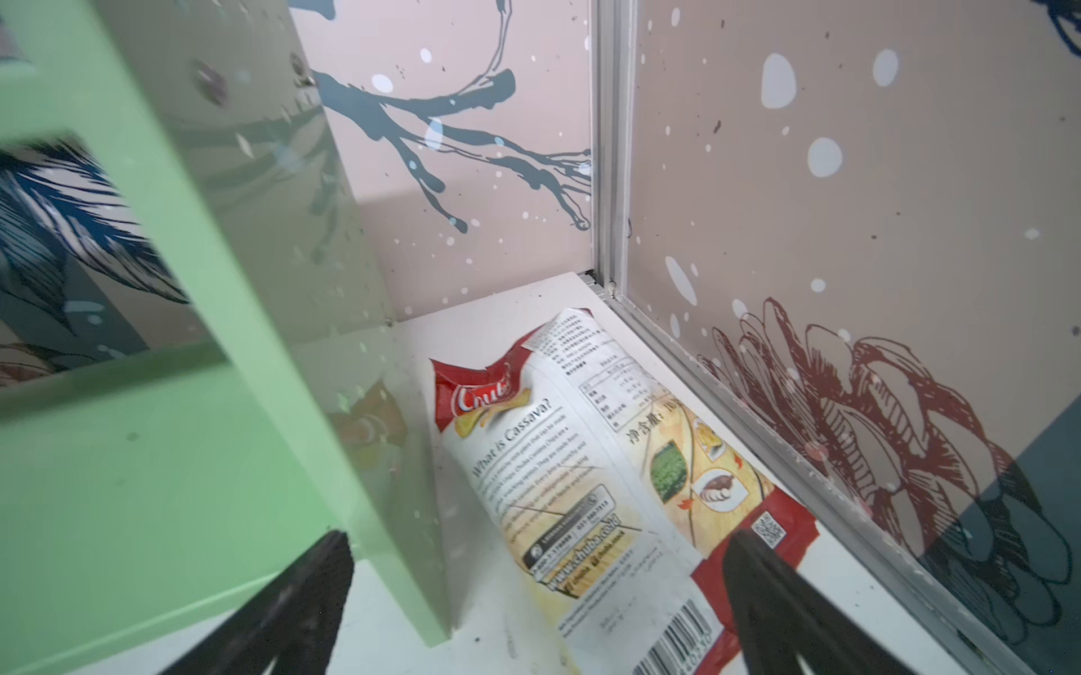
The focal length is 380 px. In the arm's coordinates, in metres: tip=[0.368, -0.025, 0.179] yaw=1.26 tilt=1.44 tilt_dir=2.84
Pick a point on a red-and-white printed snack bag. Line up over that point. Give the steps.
Red-and-white printed snack bag: at (584, 467)
Going straight down, the gripper lands at: (550, 638)
Error right in the picture ~ 0.022 m
Error up in the picture ~ 0.106 m
Picture right, in the arm's axes = (cos(yaw), sin(yaw)) = (cos(1.26), sin(1.26)) = (0.306, 0.952)
Picture up, in the arm's axes = (-sin(yaw), cos(yaw)) = (-0.952, 0.306)
Move = error right * picture right + error up * picture up = 0.022 * (0.306, 0.952) + 0.106 * (-0.952, 0.306) = (-0.094, 0.053) m
Target = tip + move = (0.368, -0.025) + (-0.094, 0.053) = (0.274, 0.028) m
Length of the move = sqrt((-0.094)**2 + 0.053**2) = 0.108 m
Lined up already (within 0.02 m)? 0.108 >= 0.02, so no
